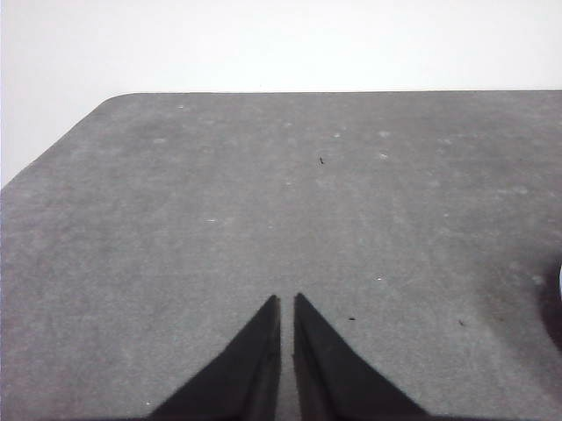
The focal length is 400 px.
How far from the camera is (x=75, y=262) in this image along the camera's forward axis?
0.324 m

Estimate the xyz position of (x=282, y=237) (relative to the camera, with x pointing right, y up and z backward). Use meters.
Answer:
(-0.005, -0.023, -0.351)

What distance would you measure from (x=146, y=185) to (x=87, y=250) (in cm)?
11.2

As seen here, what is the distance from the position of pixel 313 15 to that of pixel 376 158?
0.312 meters

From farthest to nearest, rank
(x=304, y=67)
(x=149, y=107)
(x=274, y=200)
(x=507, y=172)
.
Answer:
(x=304, y=67)
(x=149, y=107)
(x=507, y=172)
(x=274, y=200)

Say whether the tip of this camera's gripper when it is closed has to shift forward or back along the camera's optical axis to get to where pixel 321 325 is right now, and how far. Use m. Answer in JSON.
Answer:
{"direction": "back", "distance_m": 0.024}

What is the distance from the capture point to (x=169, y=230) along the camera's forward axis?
361mm

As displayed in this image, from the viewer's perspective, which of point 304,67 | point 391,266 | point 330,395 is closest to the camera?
point 330,395

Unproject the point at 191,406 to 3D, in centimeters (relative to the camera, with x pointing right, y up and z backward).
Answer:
(-1.7, -3.4, -7.0)

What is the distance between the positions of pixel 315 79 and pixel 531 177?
0.396 metres

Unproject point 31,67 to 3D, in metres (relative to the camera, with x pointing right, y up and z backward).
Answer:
(-0.433, 0.244, -0.675)

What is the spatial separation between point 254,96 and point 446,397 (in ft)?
1.928

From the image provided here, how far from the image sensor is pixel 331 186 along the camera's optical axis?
1.407 feet

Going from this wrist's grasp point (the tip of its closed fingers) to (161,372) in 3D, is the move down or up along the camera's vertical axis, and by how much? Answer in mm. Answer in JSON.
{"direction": "down", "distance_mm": 67}

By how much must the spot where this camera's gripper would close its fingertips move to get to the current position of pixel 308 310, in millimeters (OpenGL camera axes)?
(5, 3, 14)

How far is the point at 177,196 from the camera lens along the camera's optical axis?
1.351ft

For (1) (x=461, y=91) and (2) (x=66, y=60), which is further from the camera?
(1) (x=461, y=91)

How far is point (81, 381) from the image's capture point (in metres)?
0.233

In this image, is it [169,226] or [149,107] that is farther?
[149,107]

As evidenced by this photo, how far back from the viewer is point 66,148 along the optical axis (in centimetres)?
51.4

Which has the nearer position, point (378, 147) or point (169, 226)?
point (169, 226)

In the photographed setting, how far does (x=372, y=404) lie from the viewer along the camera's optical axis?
0.069 metres

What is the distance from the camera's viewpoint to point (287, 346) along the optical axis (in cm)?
25.0

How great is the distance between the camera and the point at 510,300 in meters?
0.286

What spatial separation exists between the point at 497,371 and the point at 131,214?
0.324 m

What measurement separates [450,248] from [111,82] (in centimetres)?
62.5

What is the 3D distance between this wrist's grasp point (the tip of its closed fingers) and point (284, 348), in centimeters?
13.8
